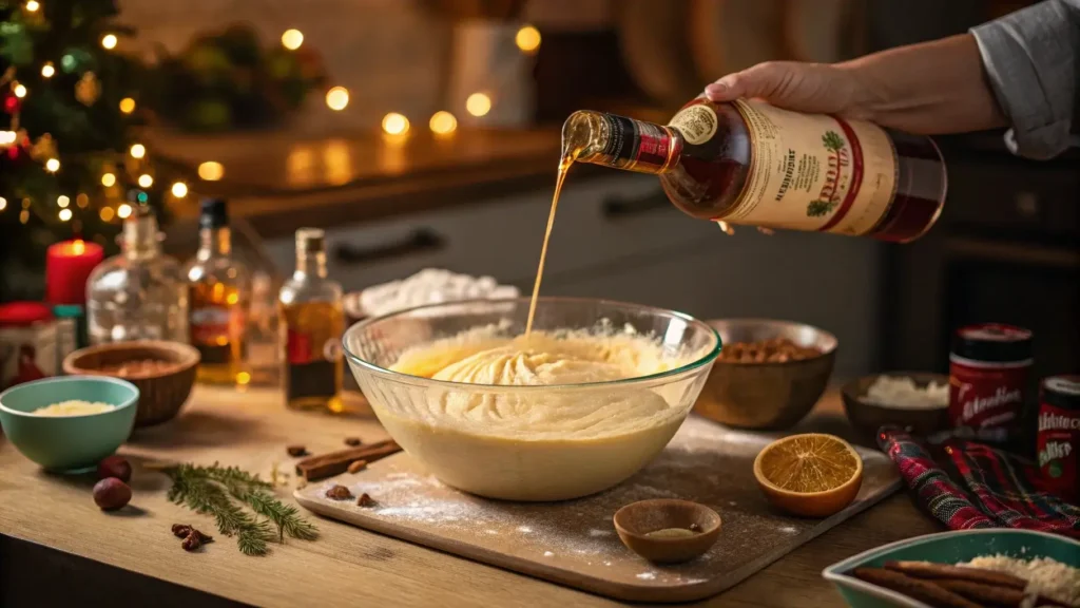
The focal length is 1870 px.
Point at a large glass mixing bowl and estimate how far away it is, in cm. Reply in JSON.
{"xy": [532, 415], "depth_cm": 135.6}
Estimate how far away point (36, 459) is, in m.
1.461
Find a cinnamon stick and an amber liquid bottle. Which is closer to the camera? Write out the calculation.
Cinnamon stick: pixel (956, 573), depth ≈ 118.6 cm
Amber liquid bottle: pixel (773, 166), depth ≈ 140.4 cm
Compare the depths: 118.6 < 140.4
Answer: cinnamon stick
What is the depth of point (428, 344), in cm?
157.0
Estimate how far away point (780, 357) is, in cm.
155.6
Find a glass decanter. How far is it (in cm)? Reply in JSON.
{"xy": [137, 288], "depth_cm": 169.7}
